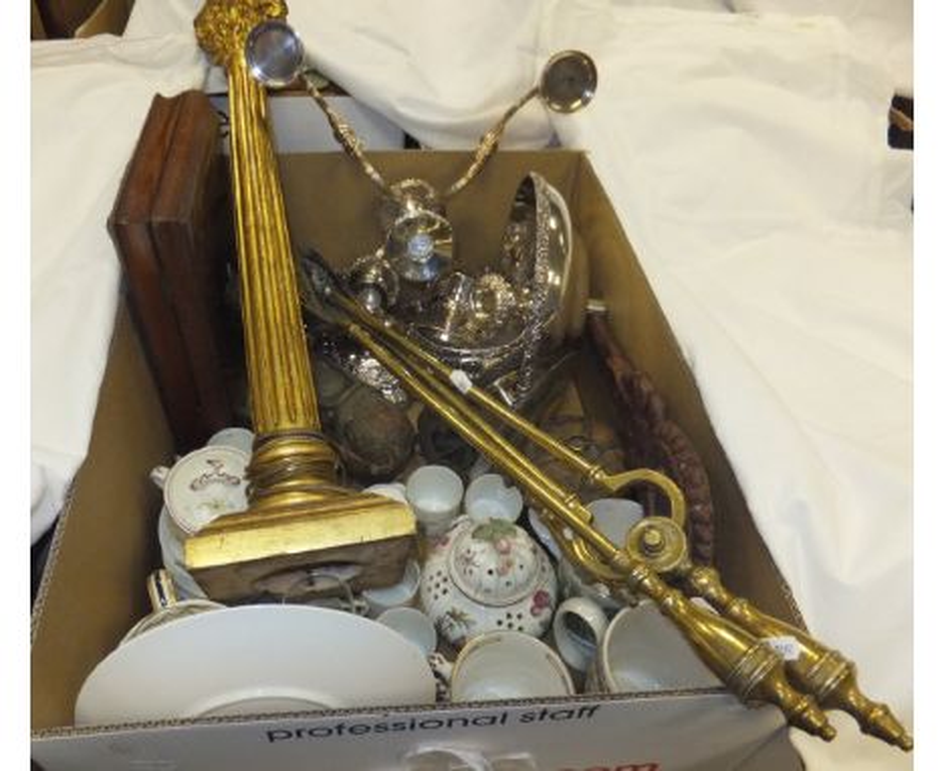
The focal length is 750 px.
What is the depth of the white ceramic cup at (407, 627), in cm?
63.8
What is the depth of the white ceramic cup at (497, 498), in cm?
72.5
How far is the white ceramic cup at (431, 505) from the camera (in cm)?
72.1
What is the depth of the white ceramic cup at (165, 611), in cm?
60.4
